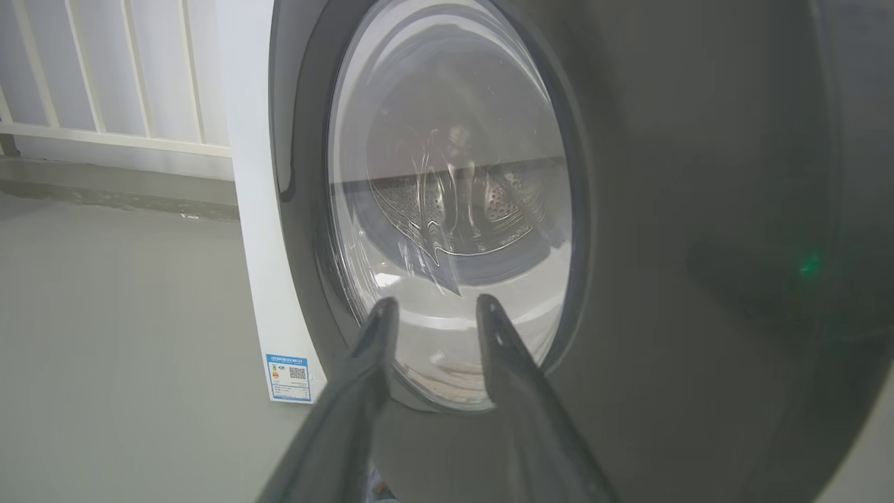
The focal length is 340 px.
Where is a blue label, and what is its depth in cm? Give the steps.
Location: (288, 378)
Edges: (267, 381), (310, 376)
Span in the image = sqrt((310 - 267)**2 + (381 - 376)**2) = 43 px
Actual span ~ 7.9 cm
Distance from the camera = focal length * actual span / span in the image = 340 * 7.9 / 43 = 62.5 cm
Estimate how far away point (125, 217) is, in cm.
120.4
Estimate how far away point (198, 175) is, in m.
1.385
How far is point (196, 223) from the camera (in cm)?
124.5
